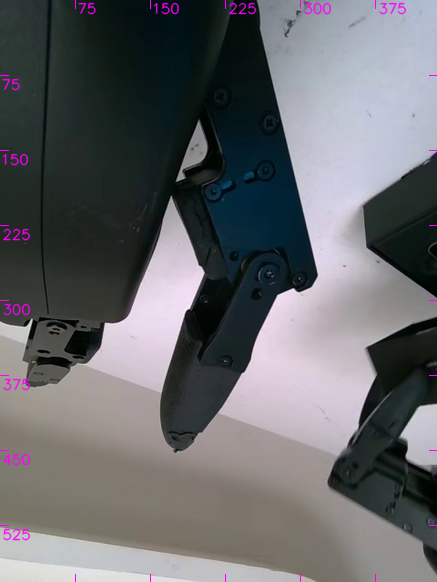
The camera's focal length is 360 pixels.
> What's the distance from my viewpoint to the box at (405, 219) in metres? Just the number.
0.197
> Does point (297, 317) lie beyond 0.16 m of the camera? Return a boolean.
True
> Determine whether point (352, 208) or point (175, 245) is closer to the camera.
point (352, 208)
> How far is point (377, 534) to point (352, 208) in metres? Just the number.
1.009
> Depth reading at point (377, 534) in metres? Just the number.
0.922
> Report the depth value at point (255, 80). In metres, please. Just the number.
0.070
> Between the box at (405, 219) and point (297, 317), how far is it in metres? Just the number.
0.200
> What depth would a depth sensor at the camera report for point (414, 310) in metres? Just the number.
0.327
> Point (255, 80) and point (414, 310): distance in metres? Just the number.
0.315
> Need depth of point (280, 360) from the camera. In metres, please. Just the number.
0.494
